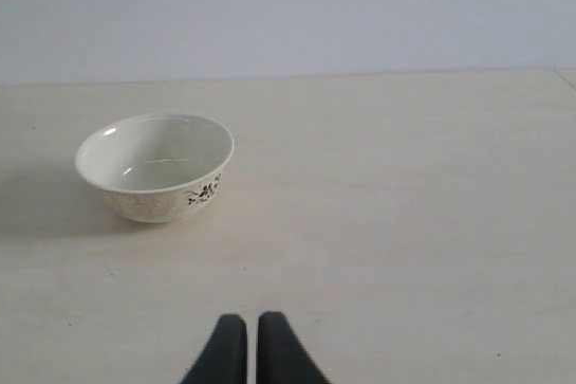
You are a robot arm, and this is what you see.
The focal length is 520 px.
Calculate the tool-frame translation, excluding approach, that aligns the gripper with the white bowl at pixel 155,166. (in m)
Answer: You'd move 0.085 m left and 0.055 m down.
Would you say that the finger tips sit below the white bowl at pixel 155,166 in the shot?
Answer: Yes.
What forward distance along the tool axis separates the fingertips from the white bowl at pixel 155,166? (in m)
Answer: 0.356 m or so.
